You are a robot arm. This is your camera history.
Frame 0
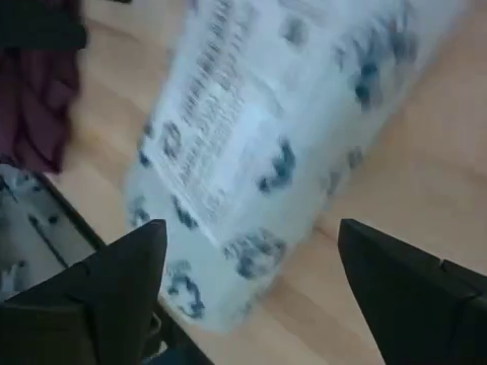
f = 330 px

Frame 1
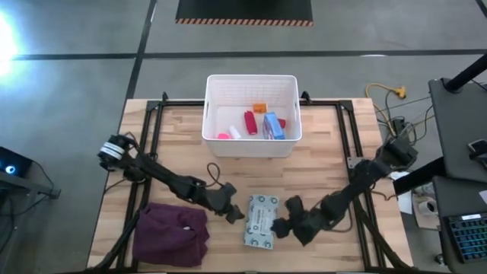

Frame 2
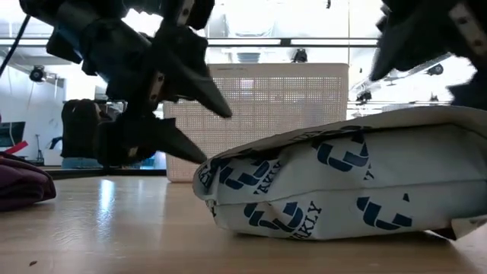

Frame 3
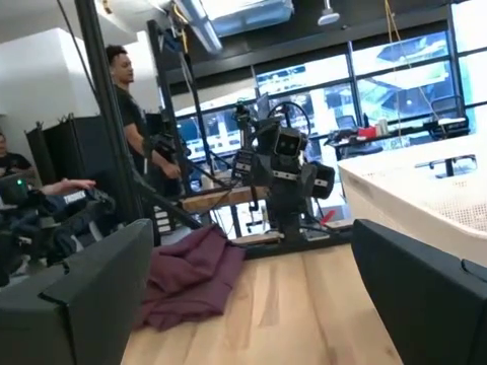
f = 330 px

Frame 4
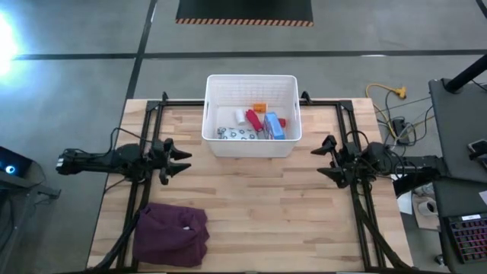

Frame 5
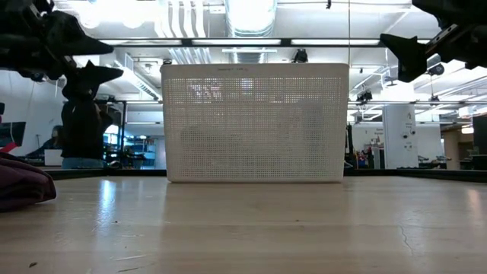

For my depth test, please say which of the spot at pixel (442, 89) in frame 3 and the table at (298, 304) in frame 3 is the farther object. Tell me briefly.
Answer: My answer is the spot at pixel (442, 89) in frame 3.
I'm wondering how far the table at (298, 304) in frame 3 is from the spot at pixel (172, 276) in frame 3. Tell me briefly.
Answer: Roughly 21.3 cm.
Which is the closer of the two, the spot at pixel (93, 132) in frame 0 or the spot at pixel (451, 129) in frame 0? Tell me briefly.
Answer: The spot at pixel (451, 129) in frame 0, it seems.
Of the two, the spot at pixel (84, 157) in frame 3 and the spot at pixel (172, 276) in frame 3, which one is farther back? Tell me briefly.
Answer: It's the spot at pixel (84, 157) in frame 3.
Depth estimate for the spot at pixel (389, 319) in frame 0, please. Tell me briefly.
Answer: Maybe 8.2 cm.
